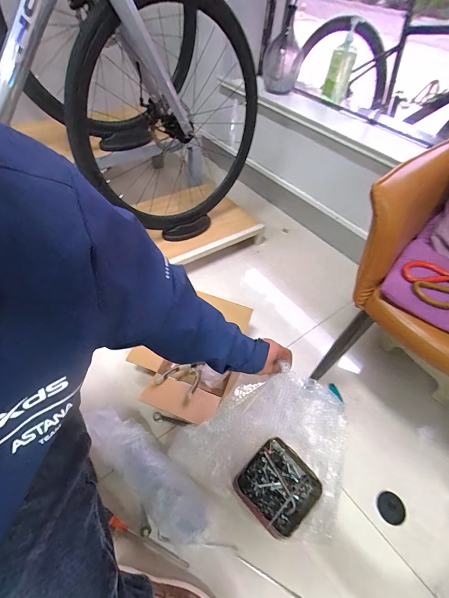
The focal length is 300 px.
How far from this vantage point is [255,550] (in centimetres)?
65.2

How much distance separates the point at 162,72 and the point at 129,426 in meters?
0.882

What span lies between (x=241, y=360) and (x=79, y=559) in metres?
0.372

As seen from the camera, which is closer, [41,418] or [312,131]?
[41,418]

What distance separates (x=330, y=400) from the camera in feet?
2.698

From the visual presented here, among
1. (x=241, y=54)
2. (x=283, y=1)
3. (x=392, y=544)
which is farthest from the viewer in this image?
(x=283, y=1)

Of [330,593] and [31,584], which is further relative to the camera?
[330,593]

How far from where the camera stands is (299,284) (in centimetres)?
129.1

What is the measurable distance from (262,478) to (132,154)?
1.200 meters

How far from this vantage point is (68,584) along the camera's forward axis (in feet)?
0.852

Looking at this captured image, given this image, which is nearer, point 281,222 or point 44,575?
point 44,575

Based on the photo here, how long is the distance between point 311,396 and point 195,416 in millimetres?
315

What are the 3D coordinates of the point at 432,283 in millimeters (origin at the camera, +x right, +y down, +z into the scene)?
(381, -29, 557)

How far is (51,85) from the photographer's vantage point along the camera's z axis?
1058mm

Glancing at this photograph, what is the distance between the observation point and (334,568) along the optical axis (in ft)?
2.082

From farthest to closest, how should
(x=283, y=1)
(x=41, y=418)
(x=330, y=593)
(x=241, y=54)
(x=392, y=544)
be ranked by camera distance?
(x=283, y=1) → (x=241, y=54) → (x=392, y=544) → (x=330, y=593) → (x=41, y=418)

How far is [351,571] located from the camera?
0.634m

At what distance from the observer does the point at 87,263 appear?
233 mm

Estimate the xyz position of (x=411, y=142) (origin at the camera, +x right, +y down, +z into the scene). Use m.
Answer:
(0.616, -0.517, 1.002)

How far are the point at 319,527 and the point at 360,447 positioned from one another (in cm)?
22.7

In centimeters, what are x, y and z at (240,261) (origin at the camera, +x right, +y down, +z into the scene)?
(7.0, -16.6, 134.6)

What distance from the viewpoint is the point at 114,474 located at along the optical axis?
69.3 cm

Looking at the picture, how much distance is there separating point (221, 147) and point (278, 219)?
0.422 meters
